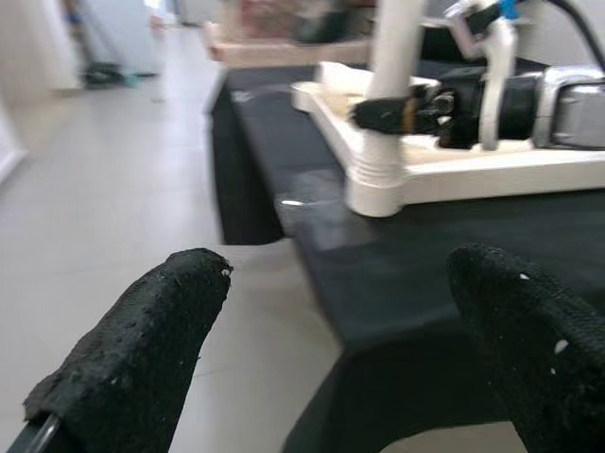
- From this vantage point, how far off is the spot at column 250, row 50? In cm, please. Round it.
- 113 cm
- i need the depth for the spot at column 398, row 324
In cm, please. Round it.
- 29 cm
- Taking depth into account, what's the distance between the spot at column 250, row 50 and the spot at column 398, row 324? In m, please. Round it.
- 1.06 m
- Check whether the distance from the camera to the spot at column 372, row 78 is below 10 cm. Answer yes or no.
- no
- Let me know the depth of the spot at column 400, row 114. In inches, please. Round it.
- 12 in
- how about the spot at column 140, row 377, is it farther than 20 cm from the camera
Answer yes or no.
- no
